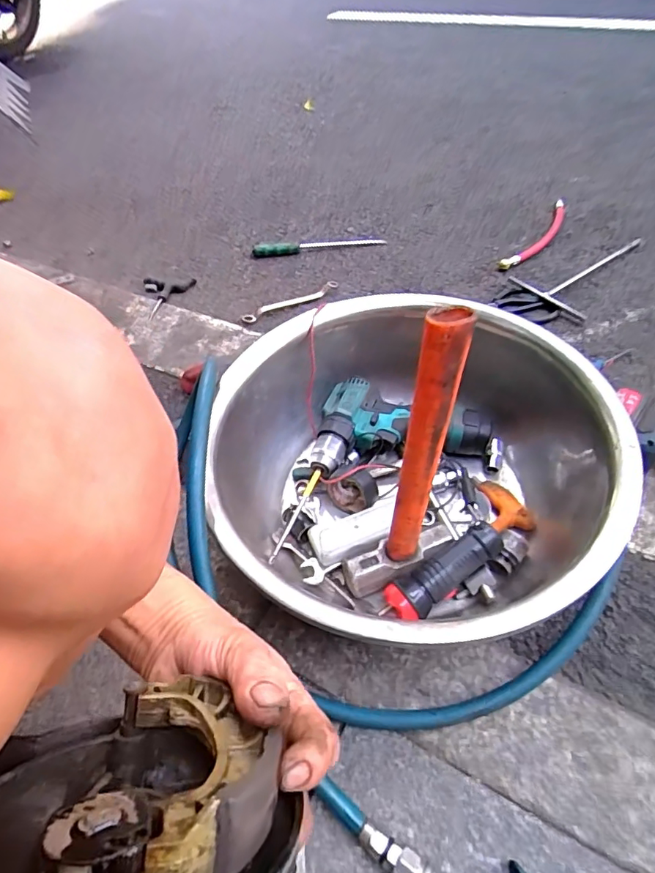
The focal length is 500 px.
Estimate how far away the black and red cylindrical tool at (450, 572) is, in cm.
50.2
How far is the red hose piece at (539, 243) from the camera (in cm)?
99.5
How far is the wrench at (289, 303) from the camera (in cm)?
89.3
